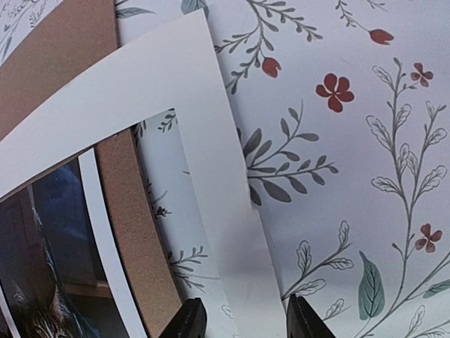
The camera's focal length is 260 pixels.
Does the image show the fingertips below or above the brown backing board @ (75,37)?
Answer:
In the image, the fingertips are below the brown backing board @ (75,37).
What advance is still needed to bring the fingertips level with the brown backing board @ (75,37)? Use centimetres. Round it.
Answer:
10cm more.
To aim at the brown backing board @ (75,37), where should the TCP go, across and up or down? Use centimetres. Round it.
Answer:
12cm to the left and 12cm up to line up with the brown backing board @ (75,37).
